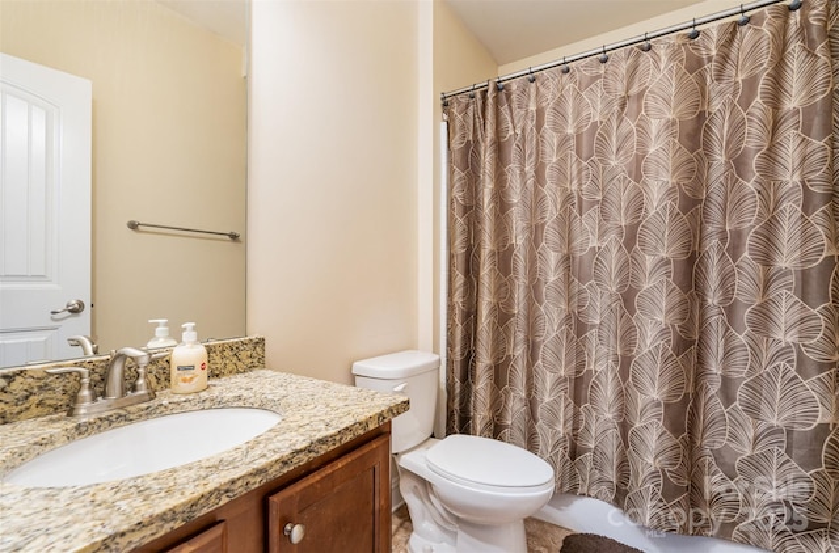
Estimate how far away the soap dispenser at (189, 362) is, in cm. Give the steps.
Endpoints: (189, 322), (189, 393)
Real size ≈ 17.0 cm
Size in the image = 393 - 322 = 71 px
Focal length ≈ 380 px
Distance from the camera = focal length * real size / size in the image = 380 * 17.0 / 71 = 91.0 cm
